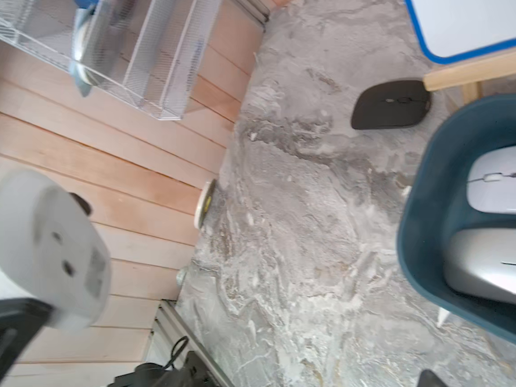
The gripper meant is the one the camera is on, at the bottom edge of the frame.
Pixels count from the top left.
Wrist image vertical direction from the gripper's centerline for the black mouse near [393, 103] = up
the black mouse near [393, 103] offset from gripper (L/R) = right by 4.3 in
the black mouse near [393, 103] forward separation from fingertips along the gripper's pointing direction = 13.1 in
